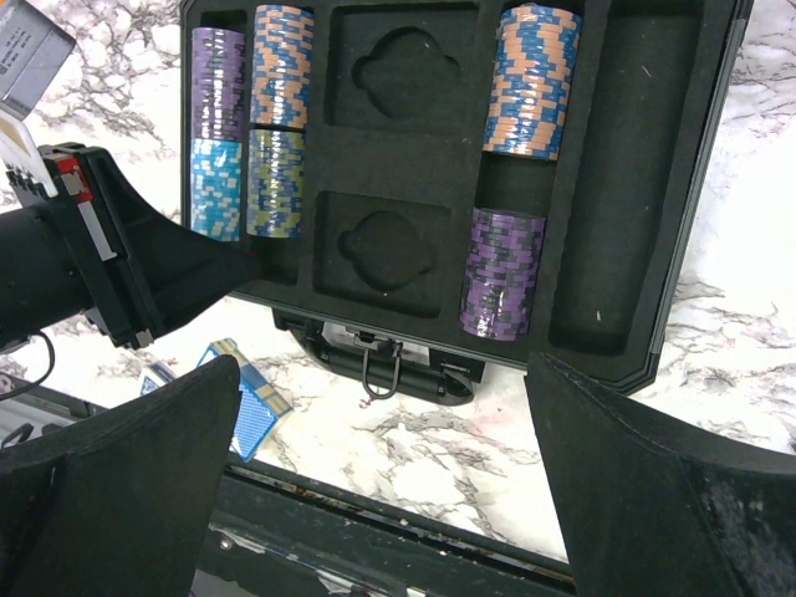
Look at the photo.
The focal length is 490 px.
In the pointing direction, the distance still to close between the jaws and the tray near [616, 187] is 13.3 cm.
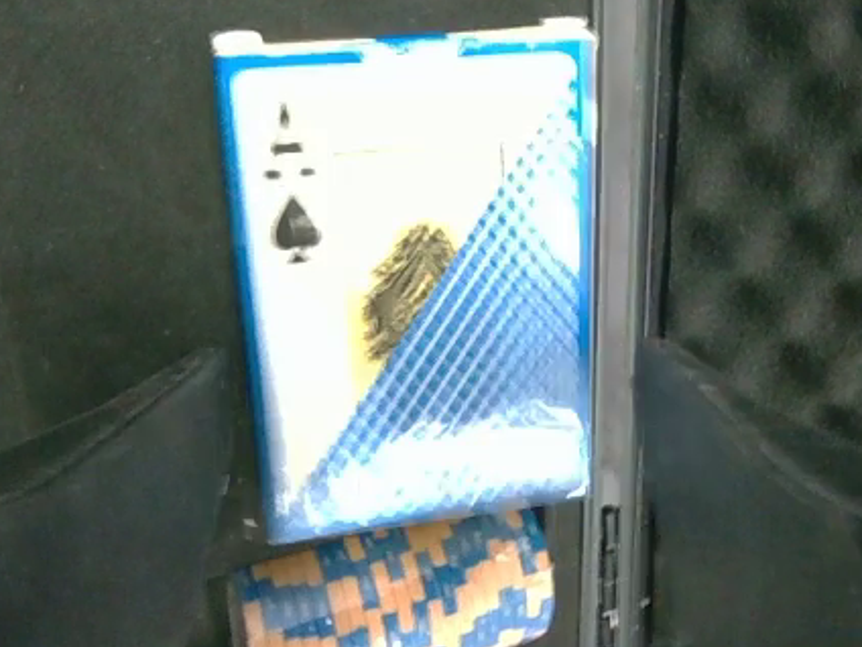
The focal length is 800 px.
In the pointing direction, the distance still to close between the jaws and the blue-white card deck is 1.2 cm.
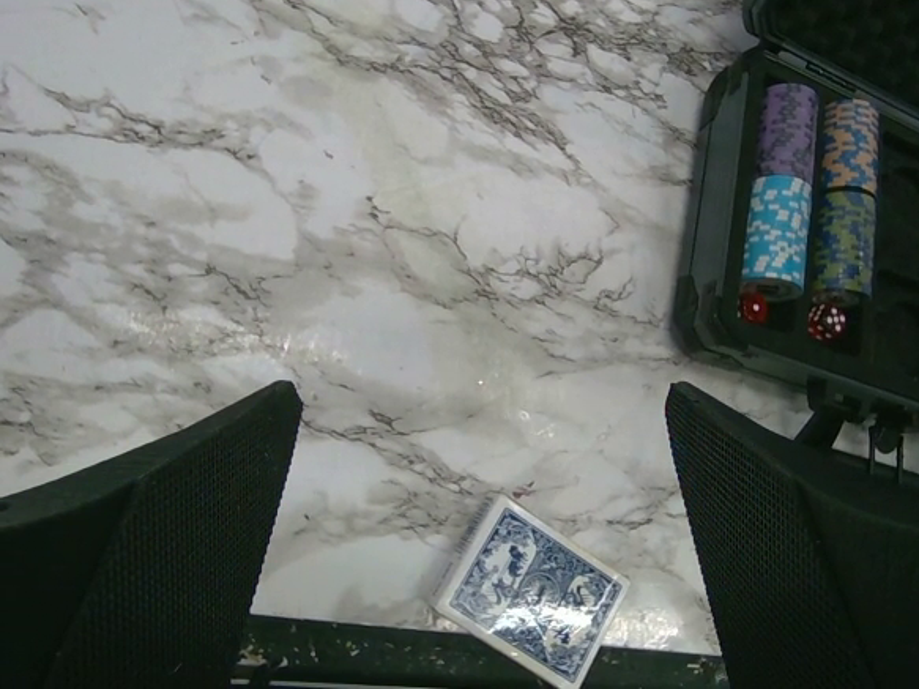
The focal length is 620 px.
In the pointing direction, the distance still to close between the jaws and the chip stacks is 21.0 cm.
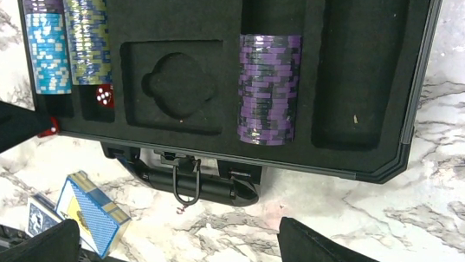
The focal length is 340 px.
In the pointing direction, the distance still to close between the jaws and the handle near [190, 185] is 12.1 cm.
